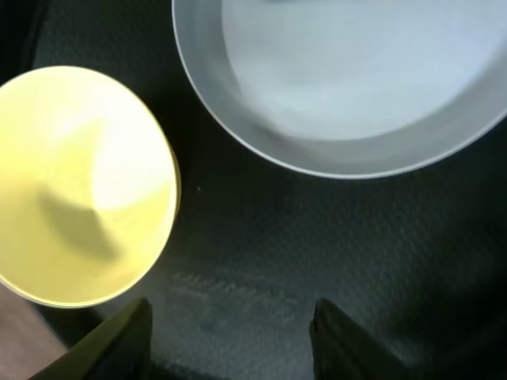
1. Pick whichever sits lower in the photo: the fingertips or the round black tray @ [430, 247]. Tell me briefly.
In the photo, the fingertips appear lower than the round black tray @ [430, 247].
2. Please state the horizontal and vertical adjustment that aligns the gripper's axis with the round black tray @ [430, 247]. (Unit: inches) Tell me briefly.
Move the gripper 4.3 in right and 1.4 in down.
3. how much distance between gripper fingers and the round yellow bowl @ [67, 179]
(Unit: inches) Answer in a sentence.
Distance from the claw tips to the round yellow bowl @ [67, 179] is estimated at 6.4 in.
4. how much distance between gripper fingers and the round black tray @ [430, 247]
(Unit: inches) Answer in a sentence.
Distance from the claw tips to the round black tray @ [430, 247] is estimated at 5.6 in.
